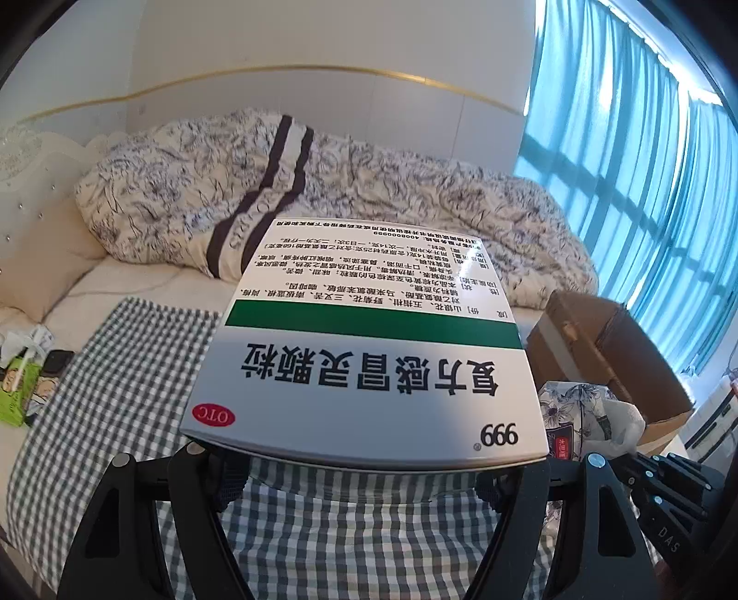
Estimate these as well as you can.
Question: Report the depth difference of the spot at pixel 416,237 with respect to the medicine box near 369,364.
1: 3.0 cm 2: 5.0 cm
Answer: 1

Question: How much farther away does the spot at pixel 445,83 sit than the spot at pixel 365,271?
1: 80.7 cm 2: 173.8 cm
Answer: 1

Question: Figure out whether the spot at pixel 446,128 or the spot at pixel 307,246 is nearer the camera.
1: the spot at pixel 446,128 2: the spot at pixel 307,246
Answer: 2

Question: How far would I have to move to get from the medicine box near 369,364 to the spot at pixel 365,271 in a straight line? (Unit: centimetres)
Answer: 2.7 cm

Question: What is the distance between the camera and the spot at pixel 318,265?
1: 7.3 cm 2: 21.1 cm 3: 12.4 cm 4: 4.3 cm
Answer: 1

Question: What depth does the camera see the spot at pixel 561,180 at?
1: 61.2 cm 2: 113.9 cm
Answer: 2

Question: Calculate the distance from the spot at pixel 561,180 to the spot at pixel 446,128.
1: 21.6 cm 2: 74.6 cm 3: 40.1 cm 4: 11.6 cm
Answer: 2

